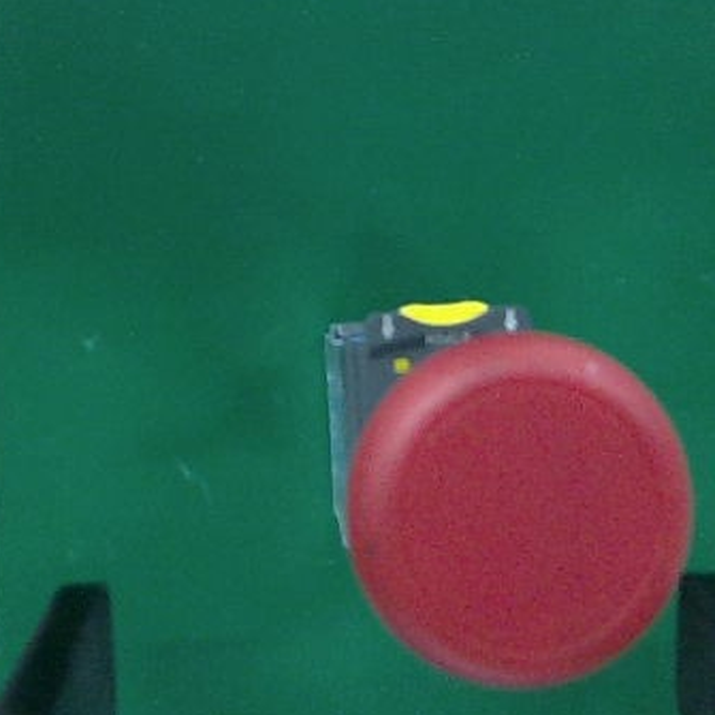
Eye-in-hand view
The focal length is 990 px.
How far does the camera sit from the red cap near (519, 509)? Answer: ~0.136 m
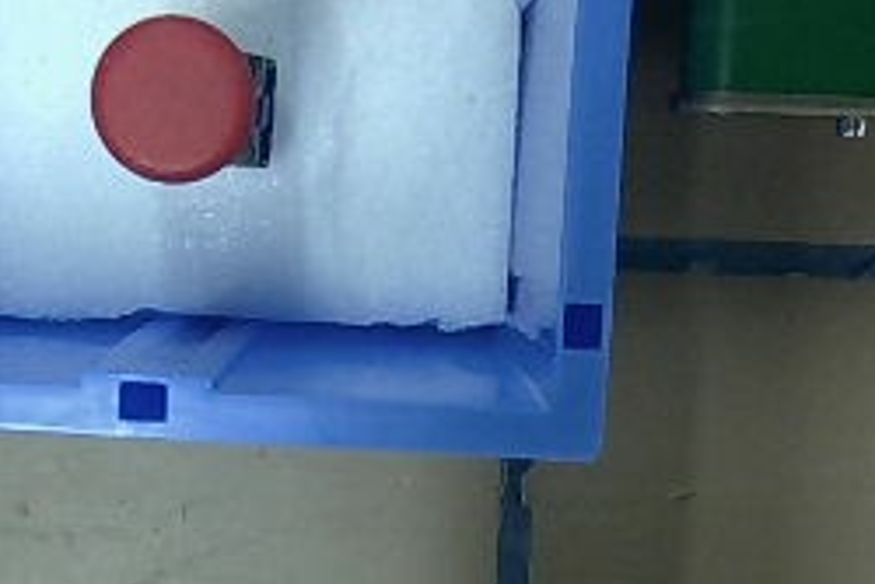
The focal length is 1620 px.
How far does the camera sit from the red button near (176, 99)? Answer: ~0.372 m
